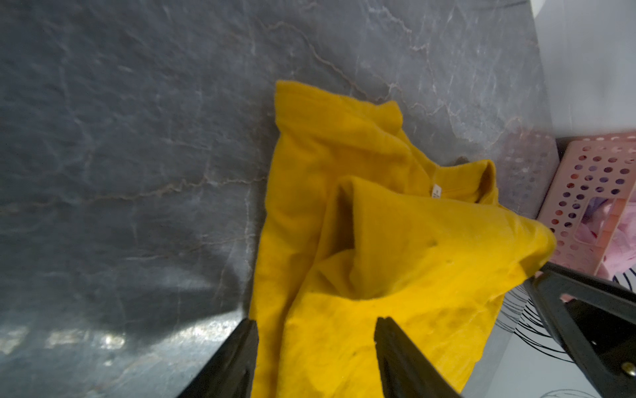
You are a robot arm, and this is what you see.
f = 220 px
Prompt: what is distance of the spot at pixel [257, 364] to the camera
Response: 4.0in

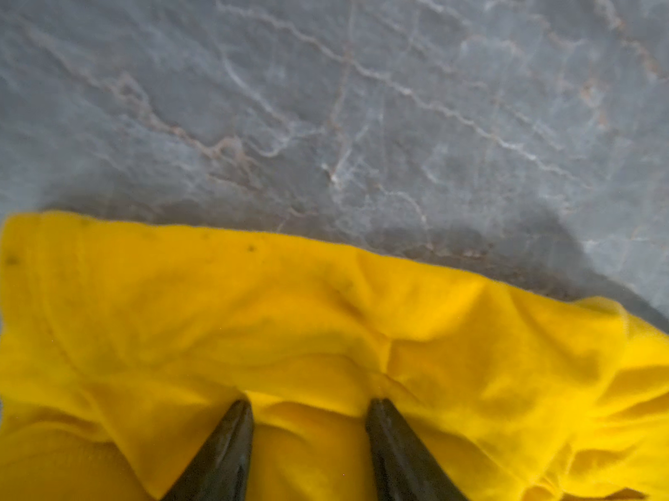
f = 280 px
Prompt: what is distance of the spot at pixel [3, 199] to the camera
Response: 2.2in

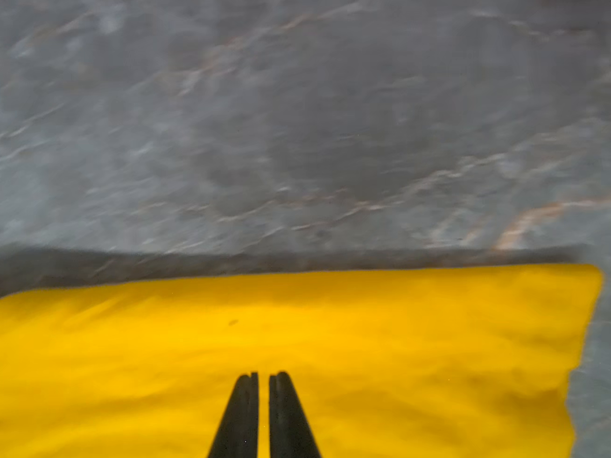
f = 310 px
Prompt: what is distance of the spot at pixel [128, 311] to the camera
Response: 4.4in

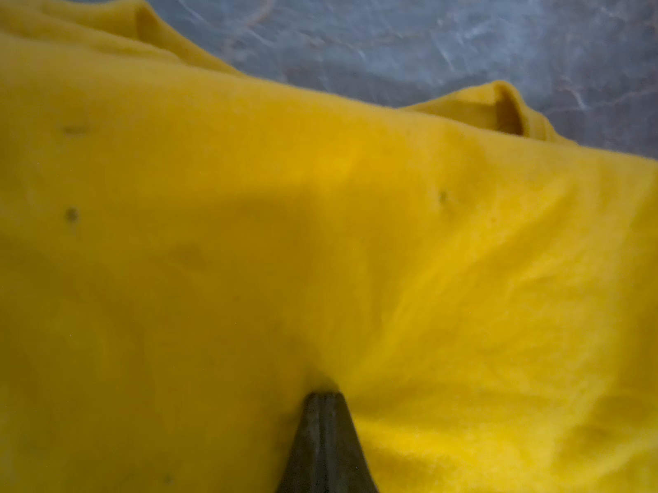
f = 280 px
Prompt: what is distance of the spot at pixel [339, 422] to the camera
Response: 3.0in

